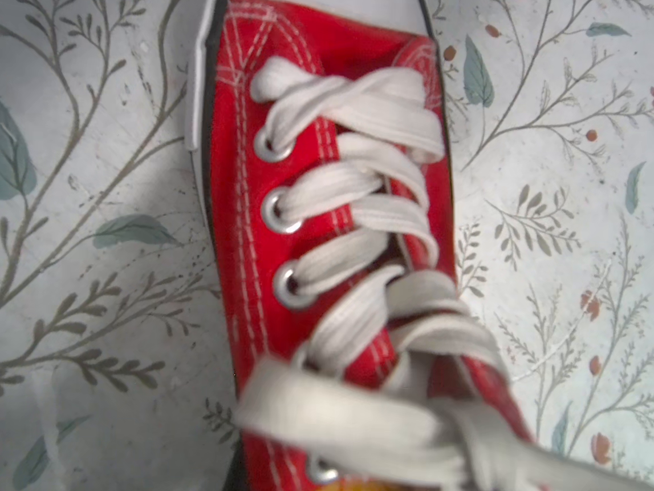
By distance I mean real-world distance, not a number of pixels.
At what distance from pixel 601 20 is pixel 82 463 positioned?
0.309 meters

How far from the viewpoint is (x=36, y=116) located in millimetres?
108

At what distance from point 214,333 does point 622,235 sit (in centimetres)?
20.4

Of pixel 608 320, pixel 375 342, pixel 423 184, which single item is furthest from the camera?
pixel 608 320

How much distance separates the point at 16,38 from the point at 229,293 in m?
0.110

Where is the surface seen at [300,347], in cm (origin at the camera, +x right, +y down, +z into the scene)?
(-0.6, 1.9, 7.7)

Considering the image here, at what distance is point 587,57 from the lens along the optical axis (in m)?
0.226

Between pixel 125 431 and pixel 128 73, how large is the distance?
11.0cm

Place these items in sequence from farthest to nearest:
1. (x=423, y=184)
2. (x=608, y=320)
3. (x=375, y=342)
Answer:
(x=608, y=320), (x=423, y=184), (x=375, y=342)

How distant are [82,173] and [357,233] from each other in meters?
0.090

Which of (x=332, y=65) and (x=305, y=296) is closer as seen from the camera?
(x=305, y=296)

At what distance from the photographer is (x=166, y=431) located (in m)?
0.114

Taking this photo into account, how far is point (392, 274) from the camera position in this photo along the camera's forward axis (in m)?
0.089

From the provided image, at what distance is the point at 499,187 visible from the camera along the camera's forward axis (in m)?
0.187

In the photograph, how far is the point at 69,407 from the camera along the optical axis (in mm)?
103

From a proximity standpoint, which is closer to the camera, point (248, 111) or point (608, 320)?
point (248, 111)

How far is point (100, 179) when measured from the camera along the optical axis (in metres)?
0.114

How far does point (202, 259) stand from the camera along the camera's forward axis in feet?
0.412

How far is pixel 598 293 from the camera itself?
20.3 cm

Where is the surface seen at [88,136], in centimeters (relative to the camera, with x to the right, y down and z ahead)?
(-7.9, -3.4, 11.4)

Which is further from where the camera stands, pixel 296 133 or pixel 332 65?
pixel 332 65

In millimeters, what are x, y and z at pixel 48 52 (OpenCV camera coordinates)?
(-92, -60, 112)

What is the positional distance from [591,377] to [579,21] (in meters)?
0.170
